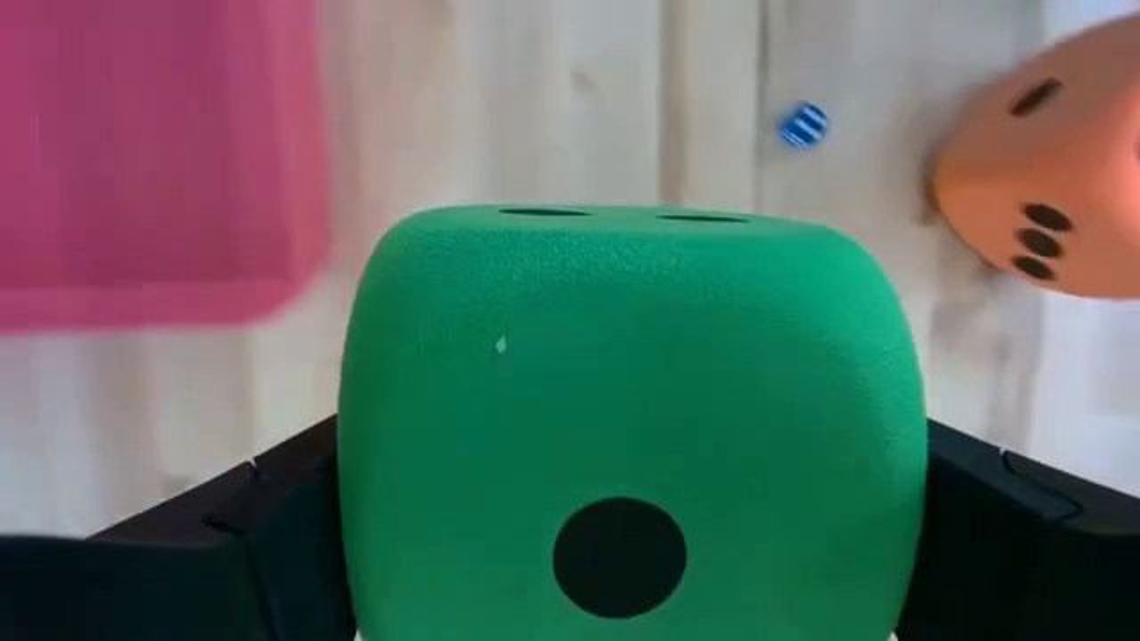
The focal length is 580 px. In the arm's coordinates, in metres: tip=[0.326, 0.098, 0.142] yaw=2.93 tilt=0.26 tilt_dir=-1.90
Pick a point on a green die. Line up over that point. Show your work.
Green die: at (627, 428)
Spot straight below the gripper: (623, 417)
Error right in the image ≈ -0.004 m
Error up in the image ≈ 0.009 m
Image right, in the arm's axes = (cos(yaw), sin(yaw)) = (cos(2.93), sin(2.93)) = (-0.978, 0.210)
Image up, in the arm's axes = (-sin(yaw), cos(yaw)) = (-0.210, -0.978)
Move = error right · image right + error up · image up = -0.004 · (-0.978, 0.210) + 0.009 · (-0.210, -0.978) = (0.002, -0.010) m
Goal = tip + move = (0.326, 0.098) + (0.002, -0.010) = (0.328, 0.088) m
Distance to move = √(0.002² + (-0.010)²) = 0.010 m
Lined up already (within 0.02 m)? 0.010 < 0.02, so yes
